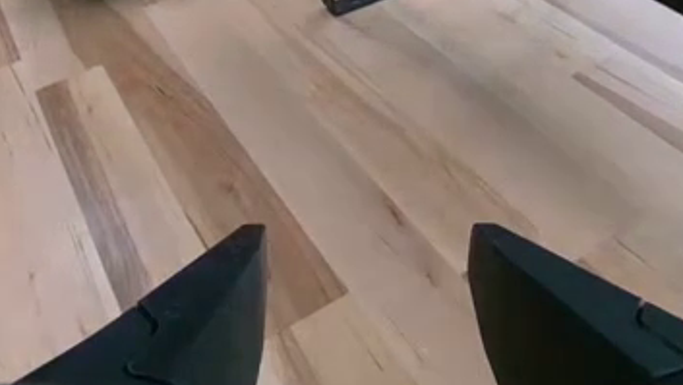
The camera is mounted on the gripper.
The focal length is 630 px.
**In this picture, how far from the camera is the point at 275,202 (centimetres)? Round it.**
About 31 centimetres.

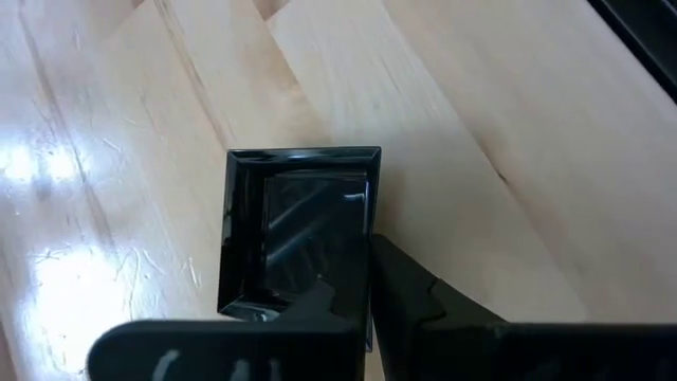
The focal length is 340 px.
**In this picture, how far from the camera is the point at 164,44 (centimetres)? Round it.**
About 17 centimetres.

